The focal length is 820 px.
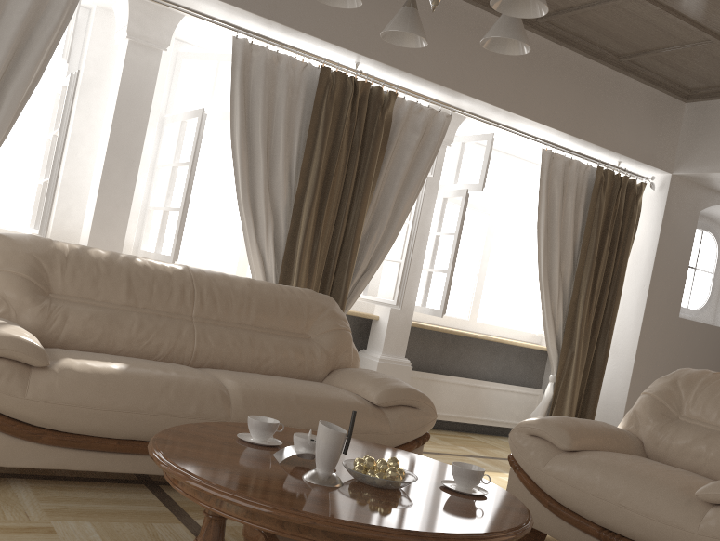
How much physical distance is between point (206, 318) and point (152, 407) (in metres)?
0.81

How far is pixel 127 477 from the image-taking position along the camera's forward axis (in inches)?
132

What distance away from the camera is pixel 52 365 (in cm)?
299

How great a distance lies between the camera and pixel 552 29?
5465 mm

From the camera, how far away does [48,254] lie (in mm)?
3537

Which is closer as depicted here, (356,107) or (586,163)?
(356,107)

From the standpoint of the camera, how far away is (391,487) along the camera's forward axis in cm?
232

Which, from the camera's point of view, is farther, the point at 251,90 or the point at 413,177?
the point at 413,177

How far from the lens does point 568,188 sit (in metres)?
6.08

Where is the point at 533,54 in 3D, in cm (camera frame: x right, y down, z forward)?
(116, -144, 554)

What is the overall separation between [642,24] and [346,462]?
3854mm

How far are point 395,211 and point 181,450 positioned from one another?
127 inches

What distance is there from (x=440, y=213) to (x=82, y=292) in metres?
3.14

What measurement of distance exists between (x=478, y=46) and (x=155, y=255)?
2.42 meters

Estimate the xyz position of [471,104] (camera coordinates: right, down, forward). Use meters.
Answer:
(0.74, -1.10, 5.48)

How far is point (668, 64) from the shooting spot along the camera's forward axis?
5753 millimetres

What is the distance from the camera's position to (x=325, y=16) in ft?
15.5

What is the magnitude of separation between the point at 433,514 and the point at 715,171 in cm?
476

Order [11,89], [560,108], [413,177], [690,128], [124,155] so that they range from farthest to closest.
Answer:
[690,128], [560,108], [413,177], [124,155], [11,89]

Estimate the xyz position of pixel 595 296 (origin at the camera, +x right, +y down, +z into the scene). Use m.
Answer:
(1.78, 0.19, 6.24)

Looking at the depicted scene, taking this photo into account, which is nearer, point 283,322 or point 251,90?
point 283,322

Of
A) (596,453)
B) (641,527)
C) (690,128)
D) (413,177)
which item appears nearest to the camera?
(641,527)

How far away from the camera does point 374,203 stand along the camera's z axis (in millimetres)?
5177
